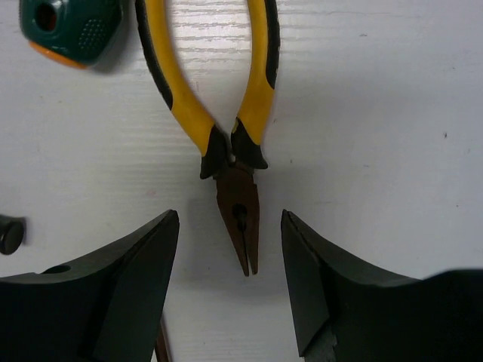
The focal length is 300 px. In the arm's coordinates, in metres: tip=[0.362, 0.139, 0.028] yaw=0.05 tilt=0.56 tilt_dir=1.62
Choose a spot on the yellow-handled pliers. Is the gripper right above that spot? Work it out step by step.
Yellow-handled pliers: pixel (237, 196)
Where the gripper would land: (229, 211)
Offset right in the image: about 0.004 m
Offset up in the image: about 0.009 m
Image right, in the arm's axes = (cos(yaw), sin(yaw)) = (cos(0.05), sin(0.05)) = (0.999, 0.050)
Image up, in the arm's axes = (-sin(yaw), cos(yaw)) = (-0.050, 0.999)
Move = offset right * image right + offset up * image up = 0.004 * (0.999, 0.050) + 0.009 * (-0.050, 0.999) = (0.004, 0.009) m
Goal = tip + move = (0.362, 0.139) + (0.004, 0.009) = (0.366, 0.148) m
Length of the move = sqrt(0.004^2 + 0.009^2) = 0.010 m
Lined up (within 0.02 m)? 0.010 < 0.02, so yes
